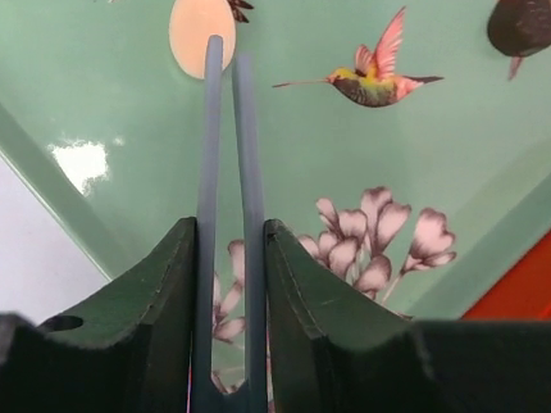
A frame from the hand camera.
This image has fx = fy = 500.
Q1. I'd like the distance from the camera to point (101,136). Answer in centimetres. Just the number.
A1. 20.7

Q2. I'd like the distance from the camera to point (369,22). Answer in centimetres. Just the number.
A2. 23.5

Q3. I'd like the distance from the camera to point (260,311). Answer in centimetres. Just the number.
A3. 12.4

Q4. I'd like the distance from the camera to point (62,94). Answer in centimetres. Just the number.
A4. 20.1

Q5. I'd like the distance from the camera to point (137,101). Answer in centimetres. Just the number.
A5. 20.9

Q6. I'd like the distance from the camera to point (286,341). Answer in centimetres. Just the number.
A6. 8.3

